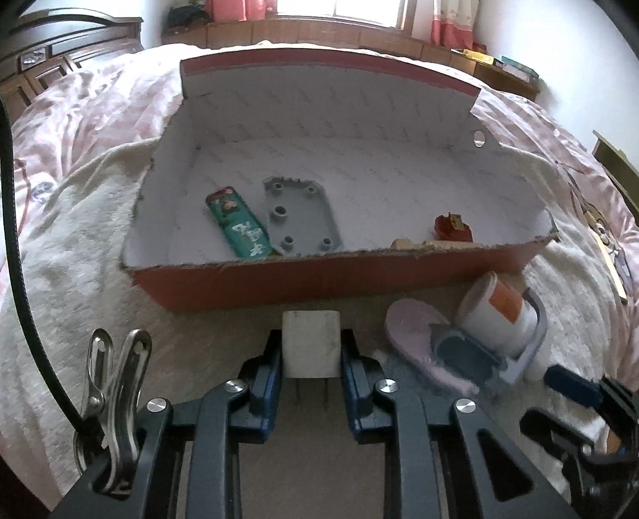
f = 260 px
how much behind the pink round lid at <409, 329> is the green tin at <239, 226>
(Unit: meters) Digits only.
0.026
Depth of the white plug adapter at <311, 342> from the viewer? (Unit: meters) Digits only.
0.102
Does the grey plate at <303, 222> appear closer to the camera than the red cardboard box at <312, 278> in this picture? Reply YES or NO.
NO.
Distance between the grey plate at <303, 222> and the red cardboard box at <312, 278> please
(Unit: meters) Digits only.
0.054
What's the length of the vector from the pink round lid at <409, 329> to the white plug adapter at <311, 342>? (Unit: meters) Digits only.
0.055
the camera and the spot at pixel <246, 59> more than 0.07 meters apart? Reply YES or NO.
YES.
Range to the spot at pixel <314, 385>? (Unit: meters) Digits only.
0.120
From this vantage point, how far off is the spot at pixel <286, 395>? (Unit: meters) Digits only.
0.116
